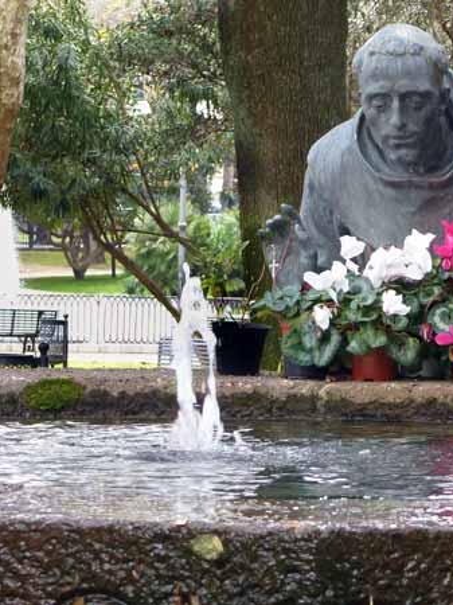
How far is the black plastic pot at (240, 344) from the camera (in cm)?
687.1
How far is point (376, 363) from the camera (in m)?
6.484
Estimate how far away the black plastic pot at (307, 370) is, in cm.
652.3
